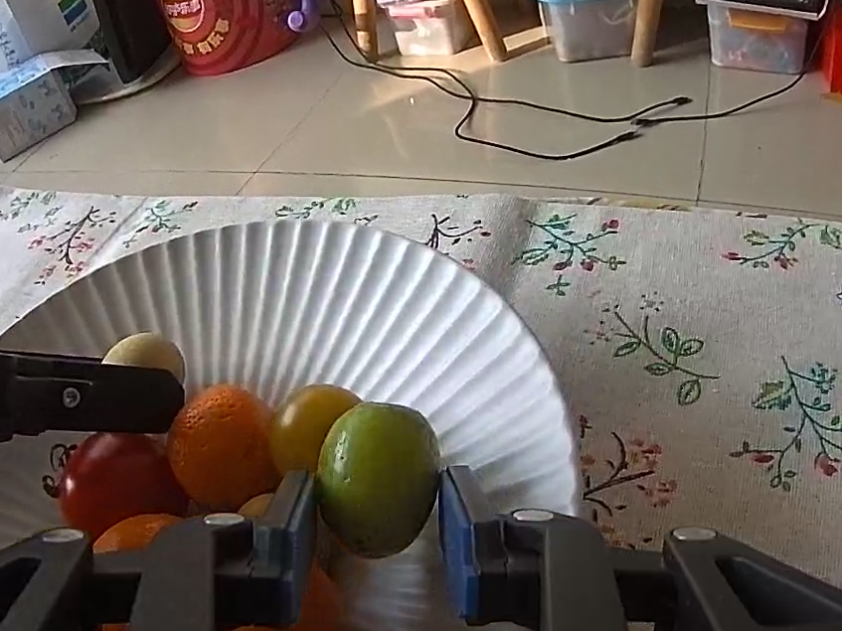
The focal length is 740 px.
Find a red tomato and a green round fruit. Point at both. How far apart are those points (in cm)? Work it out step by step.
Red tomato: pixel (119, 475), depth ≈ 19.5 cm
Green round fruit: pixel (379, 453), depth ≈ 13.5 cm
Gap across the image ≈ 7.4 cm
Depth gap = 19.5 - 13.5 = 6.0 cm
Distance = √(gap across the image² + depth gap²) = √(7.4² + 6.0²) = 9.5 cm
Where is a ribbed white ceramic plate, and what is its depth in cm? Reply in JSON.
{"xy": [273, 309], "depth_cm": 23.7}
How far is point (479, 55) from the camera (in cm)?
112.8
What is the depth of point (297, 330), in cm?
23.0
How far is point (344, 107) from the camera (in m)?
1.110
